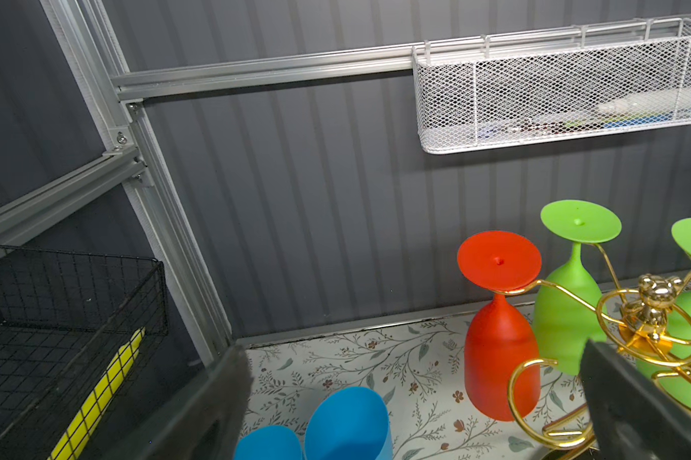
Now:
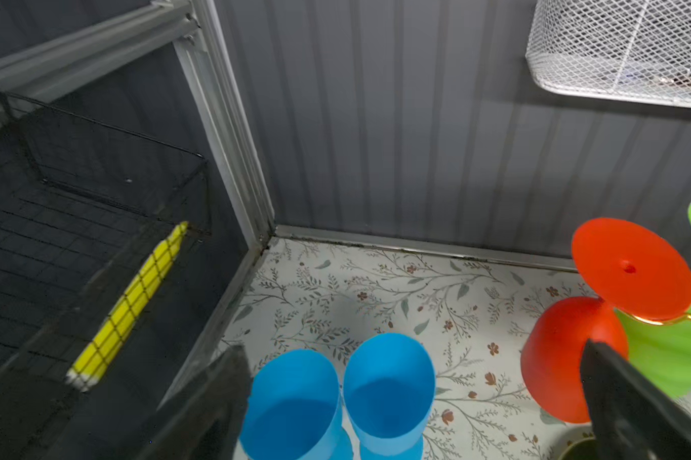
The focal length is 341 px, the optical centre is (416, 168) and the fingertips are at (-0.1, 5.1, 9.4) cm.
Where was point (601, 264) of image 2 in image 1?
[481, 265]
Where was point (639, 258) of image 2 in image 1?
[505, 252]
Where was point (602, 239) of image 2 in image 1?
[479, 247]
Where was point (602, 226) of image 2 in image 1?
[479, 238]
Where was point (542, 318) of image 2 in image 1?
[468, 331]
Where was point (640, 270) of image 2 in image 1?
[506, 261]
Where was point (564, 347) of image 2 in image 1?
[485, 346]
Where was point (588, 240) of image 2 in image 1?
[470, 250]
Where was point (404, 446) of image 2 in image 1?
out of view
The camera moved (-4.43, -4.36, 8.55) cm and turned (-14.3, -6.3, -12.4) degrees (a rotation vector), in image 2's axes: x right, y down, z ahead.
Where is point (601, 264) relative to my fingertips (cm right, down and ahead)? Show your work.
In image 1: (481, 265)
Lens distortion: small
Without the rotation = (481, 265) rotated by (14.3, 6.3, 12.4) degrees = (504, 194)
Shift in x = 504 - 601 = -97 px
Pixels from centre = 504 - 416 = 88 px
Depth = (focal length * move right - pixels from centre * move ahead) / shift = (341 * (-4.43) - 88 * 8.55) / (-97) = (-1510.63 - 752.4) / (-97) = -2263.03 / (-97) = 23.3 cm
Right of the camera: about 12.7 cm
Down from the camera: about 6.1 cm
From the fingertips = (right, down, depth) - fingertips = (12.7, 6.1, 23.3) - (-0.1, 5.1, 9.4) = (12.8, 1.0, 13.9) cm
Between the fingers? no
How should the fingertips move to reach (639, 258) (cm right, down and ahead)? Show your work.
In image 1: (505, 252)
Lens distortion: small
Without the rotation = (505, 252) rotated by (14.3, 6.3, 12.4) degrees = (531, 188)
Shift in x = 531 - 639 = -108 px
Pixels from centre = 531 - 416 = 115 px
Depth = (focal length * move right - pixels from centre * move ahead) / shift = (341 * (-4.43) - 115 * 8.55) / (-108) = (-1510.63 - 983.25) / (-108) = -2493.88 / (-108) = 23.1 cm
Right of the camera: about 15.2 cm
Down from the camera: about 5.7 cm
From the fingertips = (right, down, depth) - fingertips = (15.2, 5.7, 23.1) - (-0.1, 5.1, 9.4) = (15.3, 0.6, 13.7) cm
Between the fingers? no
